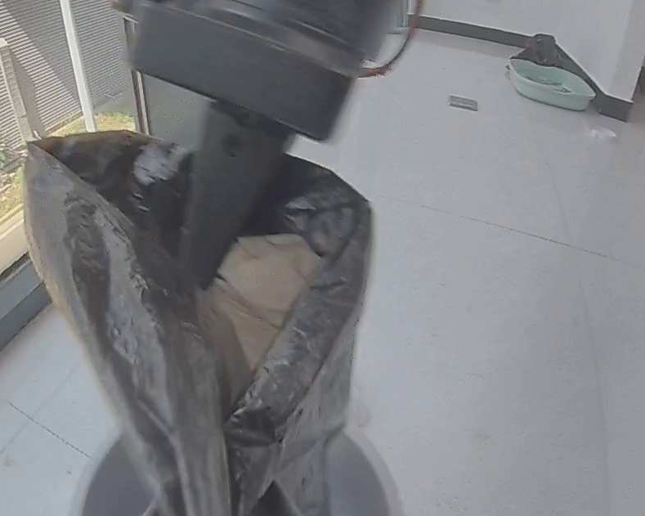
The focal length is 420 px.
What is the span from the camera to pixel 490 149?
1331 mm

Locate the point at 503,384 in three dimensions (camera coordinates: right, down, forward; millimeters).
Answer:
(290, 196, 657)

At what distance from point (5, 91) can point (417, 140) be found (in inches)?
44.40

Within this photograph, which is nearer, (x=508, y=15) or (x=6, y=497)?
(x=6, y=497)

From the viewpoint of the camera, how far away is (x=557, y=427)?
0.605 m

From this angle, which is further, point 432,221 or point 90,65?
point 432,221

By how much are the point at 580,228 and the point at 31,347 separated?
4.044ft

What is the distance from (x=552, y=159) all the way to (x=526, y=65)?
3.163 ft

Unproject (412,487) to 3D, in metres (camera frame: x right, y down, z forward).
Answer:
(0.125, 0.289, 0.516)

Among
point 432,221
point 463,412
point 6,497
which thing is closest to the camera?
point 6,497

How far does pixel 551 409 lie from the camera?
629 millimetres

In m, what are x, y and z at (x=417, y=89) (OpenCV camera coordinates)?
(0.412, -0.684, 1.717)

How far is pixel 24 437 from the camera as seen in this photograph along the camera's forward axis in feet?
1.521

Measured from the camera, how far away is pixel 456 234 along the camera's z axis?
95.1cm

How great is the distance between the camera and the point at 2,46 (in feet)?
1.633

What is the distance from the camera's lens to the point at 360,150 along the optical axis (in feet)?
4.009

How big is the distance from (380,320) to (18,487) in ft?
1.970

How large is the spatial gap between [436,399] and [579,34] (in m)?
2.539

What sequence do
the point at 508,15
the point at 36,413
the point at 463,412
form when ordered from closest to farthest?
the point at 36,413 → the point at 463,412 → the point at 508,15

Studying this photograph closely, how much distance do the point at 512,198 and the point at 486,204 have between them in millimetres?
95

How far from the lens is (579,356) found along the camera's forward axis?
716 mm

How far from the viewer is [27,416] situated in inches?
19.25

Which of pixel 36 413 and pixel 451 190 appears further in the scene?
pixel 451 190
